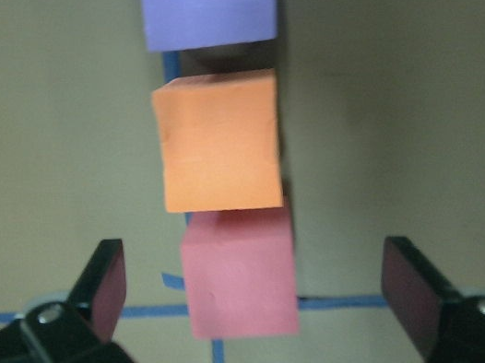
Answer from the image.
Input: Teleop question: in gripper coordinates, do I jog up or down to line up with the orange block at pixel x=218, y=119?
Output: Go up.
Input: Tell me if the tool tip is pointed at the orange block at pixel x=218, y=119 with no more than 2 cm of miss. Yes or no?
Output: no
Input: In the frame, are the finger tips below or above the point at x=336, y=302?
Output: In the frame, the finger tips are above the point at x=336, y=302.
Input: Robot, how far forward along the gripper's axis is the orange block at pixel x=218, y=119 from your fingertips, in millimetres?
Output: Roughly 44 mm ahead of the tips.
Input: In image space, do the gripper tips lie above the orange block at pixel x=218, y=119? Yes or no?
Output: No.
